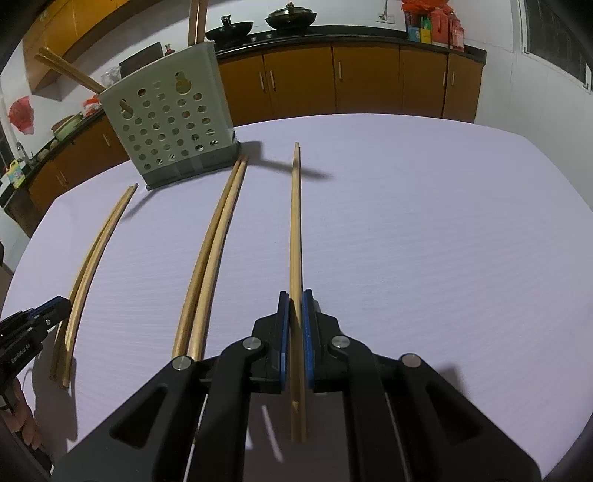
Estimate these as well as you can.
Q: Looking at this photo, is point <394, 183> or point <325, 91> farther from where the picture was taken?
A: It's point <325, 91>.
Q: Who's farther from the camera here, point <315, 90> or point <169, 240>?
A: Point <315, 90> lies farther out.
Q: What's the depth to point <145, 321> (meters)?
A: 0.134 m, roughly.
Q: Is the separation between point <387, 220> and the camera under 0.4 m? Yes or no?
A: Yes
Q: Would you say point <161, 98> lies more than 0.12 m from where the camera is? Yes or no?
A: Yes
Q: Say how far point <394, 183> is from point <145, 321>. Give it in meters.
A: Around 0.241 m, point to point.
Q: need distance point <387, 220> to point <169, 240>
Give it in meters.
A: Best guess: 0.187 m.
